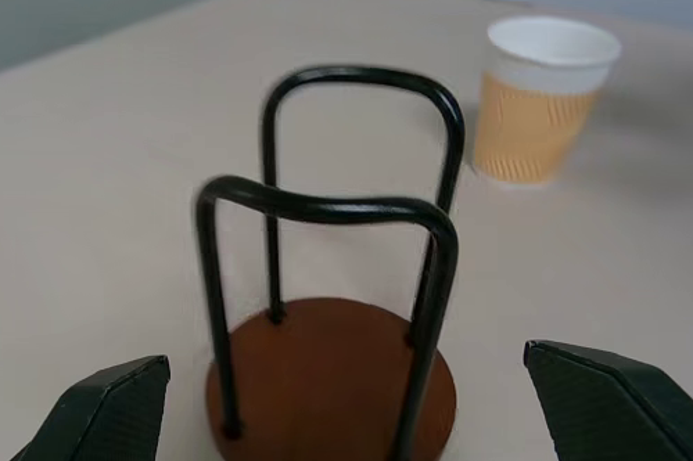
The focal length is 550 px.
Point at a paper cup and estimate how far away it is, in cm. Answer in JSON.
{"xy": [548, 69], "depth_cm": 29.6}
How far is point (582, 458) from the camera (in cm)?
8.4
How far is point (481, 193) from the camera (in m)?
0.35
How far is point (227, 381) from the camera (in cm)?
18.2
